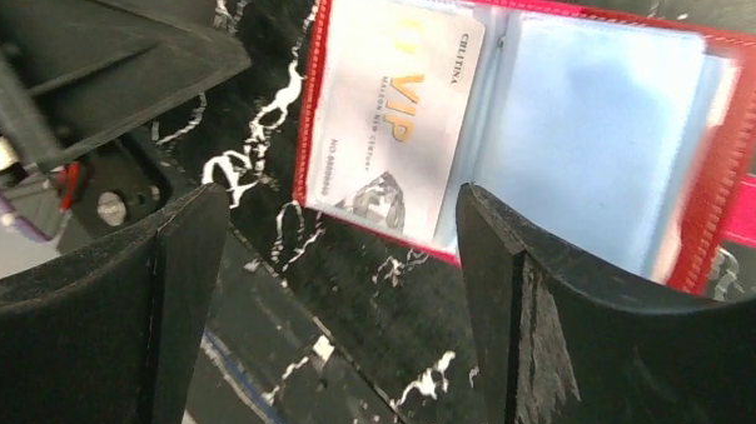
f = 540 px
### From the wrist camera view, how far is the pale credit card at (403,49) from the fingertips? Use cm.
approx. 7.5cm

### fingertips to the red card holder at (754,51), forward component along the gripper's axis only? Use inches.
approx. 1.4in

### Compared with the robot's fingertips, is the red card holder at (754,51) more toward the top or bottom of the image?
top

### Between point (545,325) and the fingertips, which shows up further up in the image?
the fingertips

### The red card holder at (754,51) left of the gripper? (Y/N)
N

